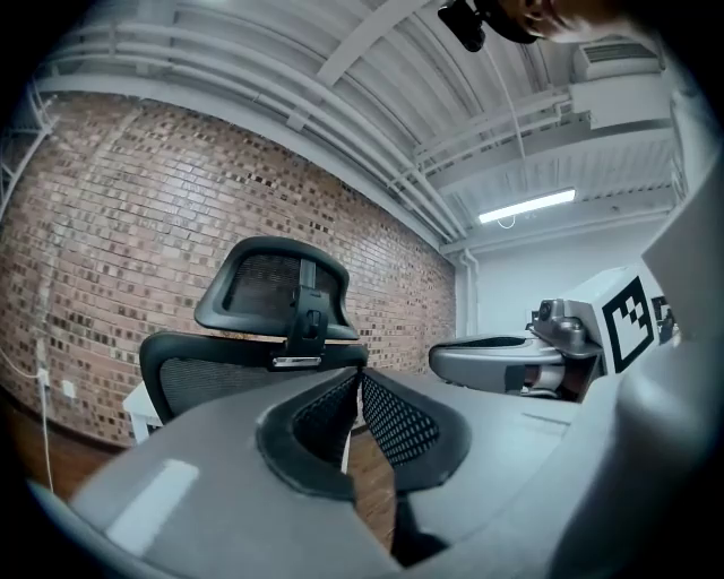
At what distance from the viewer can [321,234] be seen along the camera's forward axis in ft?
4.198

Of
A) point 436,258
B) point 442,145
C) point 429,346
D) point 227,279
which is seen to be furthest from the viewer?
point 436,258

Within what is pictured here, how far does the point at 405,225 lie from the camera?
6.897 ft

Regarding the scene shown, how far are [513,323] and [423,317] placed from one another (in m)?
1.666

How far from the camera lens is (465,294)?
2987mm

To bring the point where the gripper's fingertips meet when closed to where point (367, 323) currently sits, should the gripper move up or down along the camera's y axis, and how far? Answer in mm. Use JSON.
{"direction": "down", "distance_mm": 278}

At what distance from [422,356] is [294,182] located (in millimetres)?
2356

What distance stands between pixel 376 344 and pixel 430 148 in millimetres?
2059

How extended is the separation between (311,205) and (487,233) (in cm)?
261.0

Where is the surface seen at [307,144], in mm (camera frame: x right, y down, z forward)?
(-495, -1268, 1215)

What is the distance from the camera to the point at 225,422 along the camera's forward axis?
48 mm

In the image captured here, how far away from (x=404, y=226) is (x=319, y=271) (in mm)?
1984

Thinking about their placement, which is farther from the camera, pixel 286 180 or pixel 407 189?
pixel 407 189

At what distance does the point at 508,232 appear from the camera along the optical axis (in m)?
2.074

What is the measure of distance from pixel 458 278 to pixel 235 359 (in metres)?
3.607

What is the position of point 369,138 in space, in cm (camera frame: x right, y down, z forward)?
(5.9, -134.8, 126.1)

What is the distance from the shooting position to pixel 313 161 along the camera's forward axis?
4.131ft

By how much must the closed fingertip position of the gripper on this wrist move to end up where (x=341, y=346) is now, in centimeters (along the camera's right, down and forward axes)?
(-5.8, 8.5, 26.8)

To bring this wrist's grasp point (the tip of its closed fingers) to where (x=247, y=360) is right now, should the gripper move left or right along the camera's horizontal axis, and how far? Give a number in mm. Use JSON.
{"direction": "left", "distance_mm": 195}

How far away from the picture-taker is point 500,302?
2427mm

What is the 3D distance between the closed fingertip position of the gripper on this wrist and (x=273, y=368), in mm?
221

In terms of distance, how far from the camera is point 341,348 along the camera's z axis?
14.79 inches

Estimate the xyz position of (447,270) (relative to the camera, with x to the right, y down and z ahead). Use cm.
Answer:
(155.0, -29.1, 293.7)

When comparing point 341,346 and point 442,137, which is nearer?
point 341,346

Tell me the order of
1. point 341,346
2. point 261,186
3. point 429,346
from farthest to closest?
point 429,346, point 261,186, point 341,346

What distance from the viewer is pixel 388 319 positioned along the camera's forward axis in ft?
5.547
